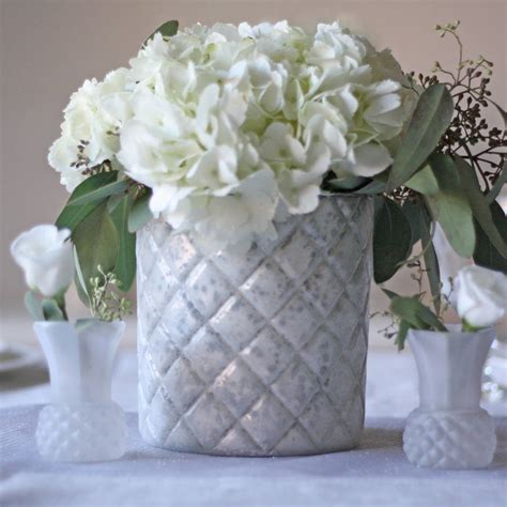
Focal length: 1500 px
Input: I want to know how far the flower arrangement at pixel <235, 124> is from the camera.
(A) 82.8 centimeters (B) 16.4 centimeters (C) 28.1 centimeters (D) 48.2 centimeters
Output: A
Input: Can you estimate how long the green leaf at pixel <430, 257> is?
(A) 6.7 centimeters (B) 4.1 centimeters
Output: A
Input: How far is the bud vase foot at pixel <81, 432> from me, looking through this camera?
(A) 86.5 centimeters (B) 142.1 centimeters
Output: A
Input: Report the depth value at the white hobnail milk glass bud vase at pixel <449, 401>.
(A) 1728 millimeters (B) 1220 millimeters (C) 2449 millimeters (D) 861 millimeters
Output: D
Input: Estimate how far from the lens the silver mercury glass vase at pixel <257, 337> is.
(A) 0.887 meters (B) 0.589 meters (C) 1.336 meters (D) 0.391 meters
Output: A
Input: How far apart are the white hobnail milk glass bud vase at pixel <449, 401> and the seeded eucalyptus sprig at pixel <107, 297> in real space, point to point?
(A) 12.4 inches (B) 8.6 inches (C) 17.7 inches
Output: B
